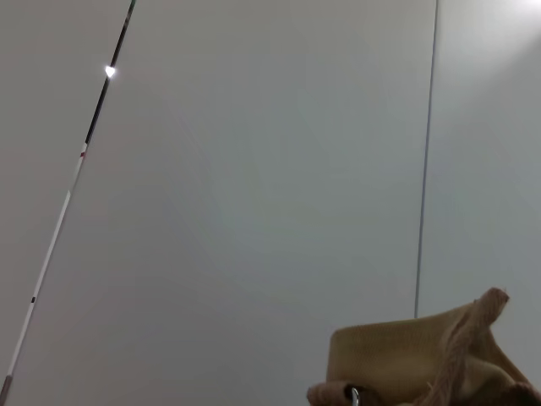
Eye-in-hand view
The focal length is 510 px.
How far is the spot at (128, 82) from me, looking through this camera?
663 millimetres
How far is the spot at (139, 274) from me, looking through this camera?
581 millimetres
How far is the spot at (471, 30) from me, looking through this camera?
801 millimetres
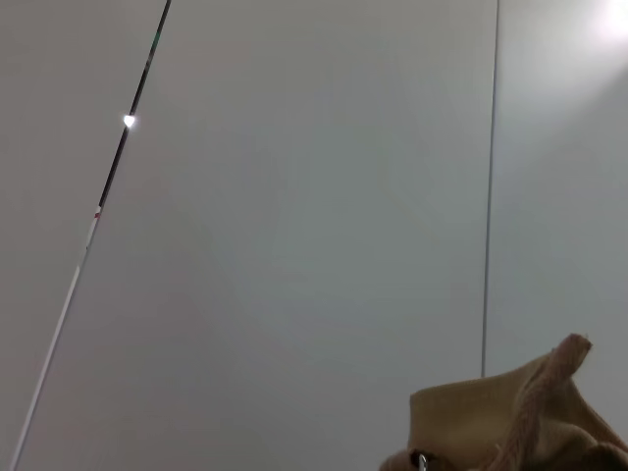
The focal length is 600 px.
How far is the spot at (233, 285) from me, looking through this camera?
622 millimetres
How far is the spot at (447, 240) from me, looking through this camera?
683 millimetres
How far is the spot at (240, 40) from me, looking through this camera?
753 millimetres
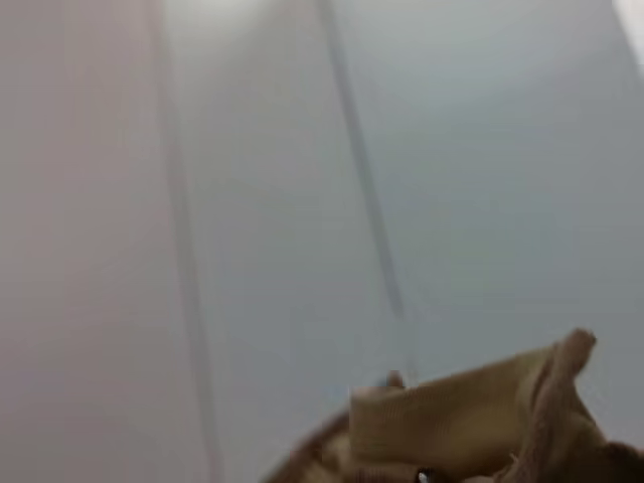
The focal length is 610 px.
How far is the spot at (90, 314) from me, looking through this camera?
550 millimetres
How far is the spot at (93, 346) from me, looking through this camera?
540 millimetres
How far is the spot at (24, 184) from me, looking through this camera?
570 millimetres
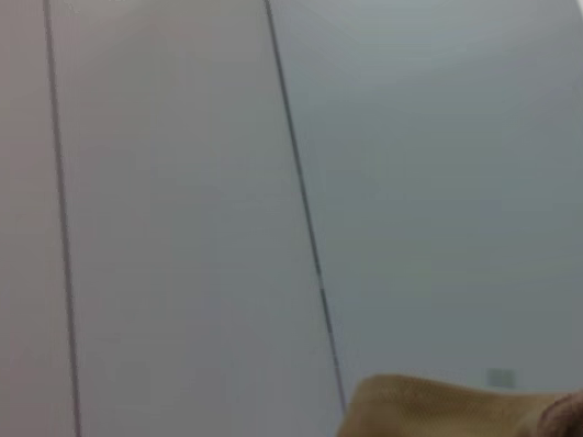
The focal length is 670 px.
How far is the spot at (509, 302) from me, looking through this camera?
753 millimetres
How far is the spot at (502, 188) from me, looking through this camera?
782 millimetres
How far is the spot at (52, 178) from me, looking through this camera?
598 millimetres
